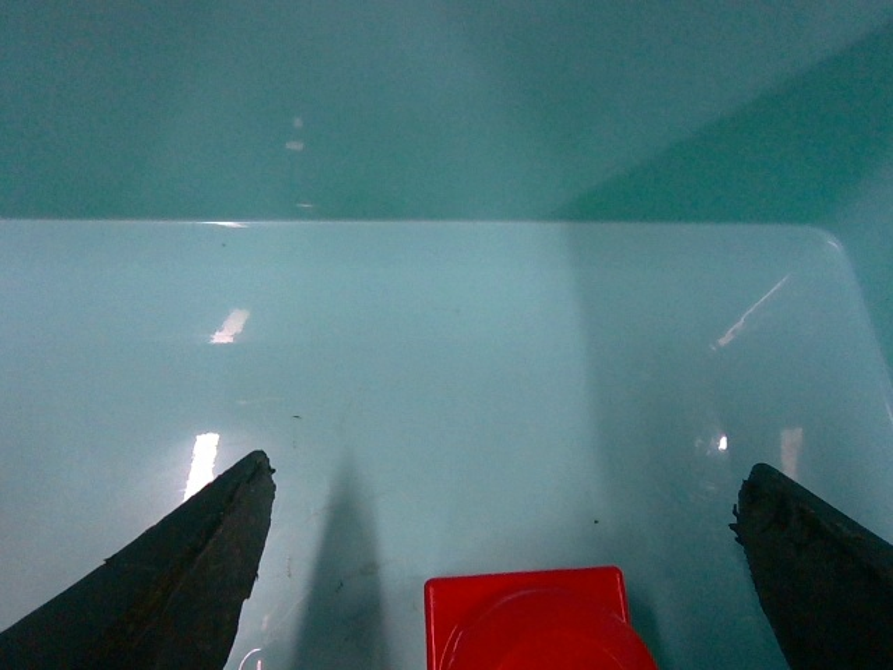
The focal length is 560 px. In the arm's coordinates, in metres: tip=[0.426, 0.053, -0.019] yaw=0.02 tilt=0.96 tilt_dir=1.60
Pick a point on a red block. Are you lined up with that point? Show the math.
Red block: pixel (535, 624)
Spot straight below the gripper: (496, 499)
Offset right in the picture ≈ 0.003 m
Offset up in the picture ≈ -0.024 m
Picture right, in the arm's axes = (cos(yaw), sin(yaw)) = (cos(0.02), sin(0.02)) = (1.000, 0.020)
Picture up, in the arm's axes = (-sin(yaw), cos(yaw)) = (-0.020, 1.000)
Move = offset right × picture right + offset up × picture up = 0.003 × (1.000, 0.020) + (-0.024) × (-0.020, 1.000) = (0.003, -0.024) m
New position = tip + move = (0.426, 0.053) + (0.003, -0.024) = (0.429, 0.029) m
Distance to move = √(0.003² + (-0.024)²) = 0.024 m
Lined up (within 0.02 m)? 0.024 ≥ 0.02, so no
